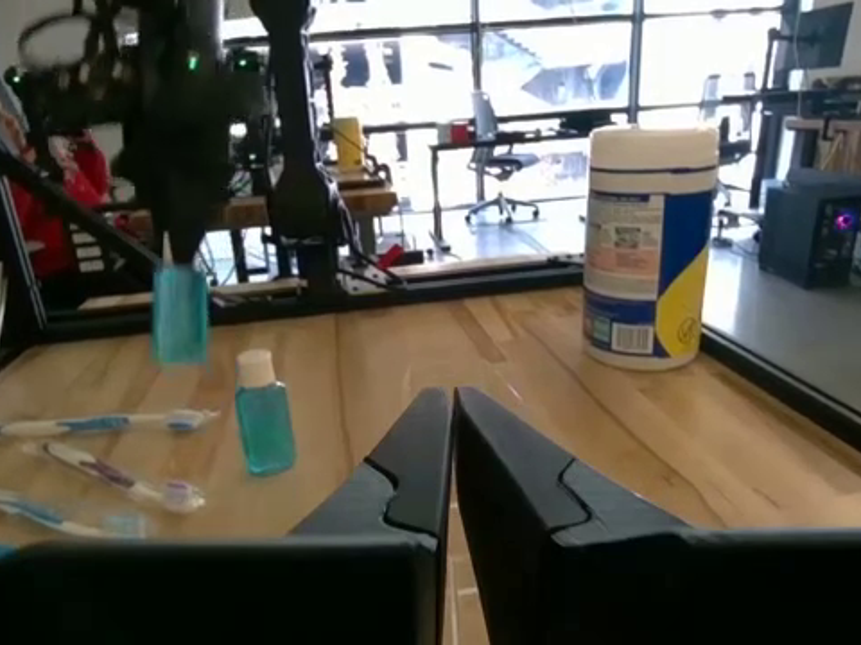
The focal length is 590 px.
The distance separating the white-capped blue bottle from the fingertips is 12.2 in.
